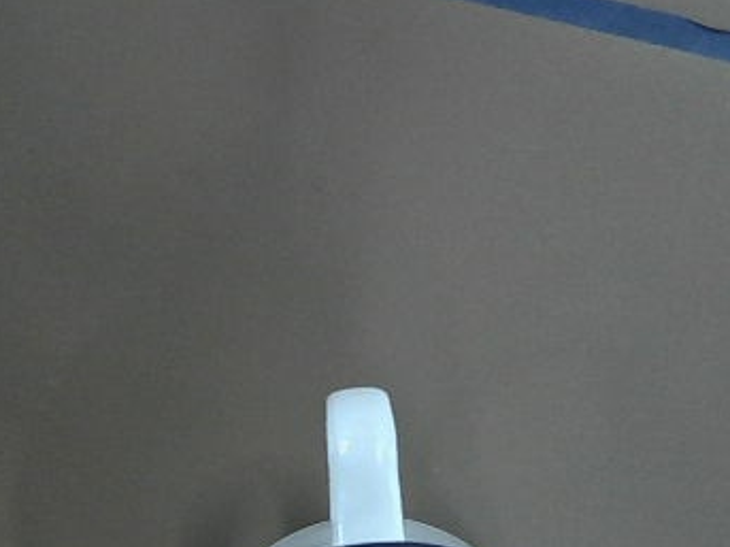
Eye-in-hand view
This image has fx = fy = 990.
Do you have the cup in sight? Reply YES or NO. YES
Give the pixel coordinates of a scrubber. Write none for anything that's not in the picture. none
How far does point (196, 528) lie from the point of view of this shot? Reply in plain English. Depth: 26.9 cm.
